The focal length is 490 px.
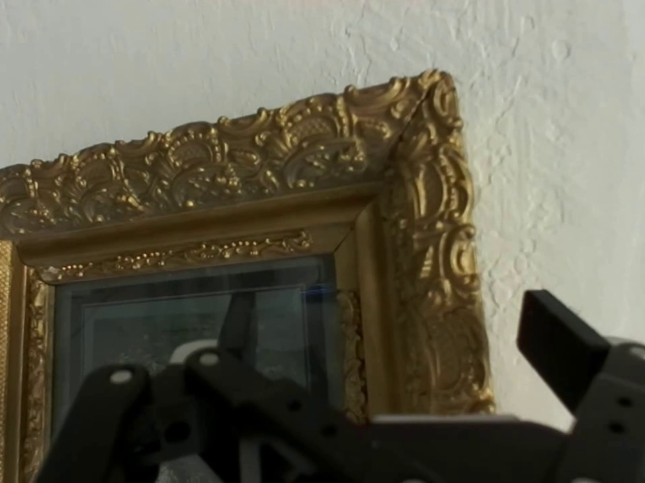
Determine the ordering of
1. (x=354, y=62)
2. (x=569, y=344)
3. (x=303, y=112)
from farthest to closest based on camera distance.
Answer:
(x=354, y=62) → (x=303, y=112) → (x=569, y=344)

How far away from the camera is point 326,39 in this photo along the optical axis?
0.258 metres

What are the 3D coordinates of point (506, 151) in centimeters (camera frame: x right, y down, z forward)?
(8.3, -4.1, 22.7)

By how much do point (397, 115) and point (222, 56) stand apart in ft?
0.432

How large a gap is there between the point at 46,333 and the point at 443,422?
25.5 cm

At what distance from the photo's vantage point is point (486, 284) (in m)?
0.224

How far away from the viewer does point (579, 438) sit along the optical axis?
0.082 m

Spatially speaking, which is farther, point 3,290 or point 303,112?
point 3,290

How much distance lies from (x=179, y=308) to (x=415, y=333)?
0.436 feet

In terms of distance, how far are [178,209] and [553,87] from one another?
183mm

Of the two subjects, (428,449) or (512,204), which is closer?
(428,449)

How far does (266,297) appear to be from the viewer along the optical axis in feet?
0.790

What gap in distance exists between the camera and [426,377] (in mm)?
179

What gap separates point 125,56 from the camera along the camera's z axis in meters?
0.300

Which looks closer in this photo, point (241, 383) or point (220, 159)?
point (241, 383)

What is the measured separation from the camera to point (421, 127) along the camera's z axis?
19.1cm

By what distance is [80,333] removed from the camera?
0.276 meters

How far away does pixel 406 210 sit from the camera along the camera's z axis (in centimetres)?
19.3

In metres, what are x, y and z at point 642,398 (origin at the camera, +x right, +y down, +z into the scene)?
(0.060, 0.029, 0.095)

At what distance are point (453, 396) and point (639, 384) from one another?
0.259 feet

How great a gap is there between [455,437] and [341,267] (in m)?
0.132

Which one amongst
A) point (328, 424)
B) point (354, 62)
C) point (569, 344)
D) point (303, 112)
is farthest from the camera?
point (354, 62)

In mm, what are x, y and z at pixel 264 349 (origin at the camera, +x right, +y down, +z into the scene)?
(-29, 53, 241)
